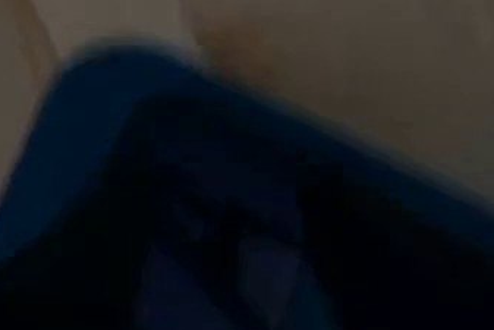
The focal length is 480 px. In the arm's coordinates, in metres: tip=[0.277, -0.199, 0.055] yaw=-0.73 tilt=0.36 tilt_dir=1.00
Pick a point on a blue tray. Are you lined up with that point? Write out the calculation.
Blue tray: at (150, 141)
Going straight down, the gripper lands at: (221, 159)
Offset right in the picture ≈ -0.025 m
Offset up in the picture ≈ 0.006 m
Picture right, in the arm's axes = (cos(yaw), sin(yaw)) = (cos(-0.73), sin(-0.73)) = (0.745, -0.667)
Picture up, in the arm's axes = (-sin(yaw), cos(yaw)) = (0.667, 0.745)
Move = offset right × picture right + offset up × picture up = -0.025 × (0.745, -0.667) + 0.006 × (0.667, 0.745) = (-0.015, 0.021) m
Goal = tip + move = (0.277, -0.199) + (-0.015, 0.021) = (0.262, -0.178) m
Length of the move = √((-0.015)² + 0.021²) = 0.026 m
Lined up (within 0.02 m)? 0.026 ≥ 0.02, so no
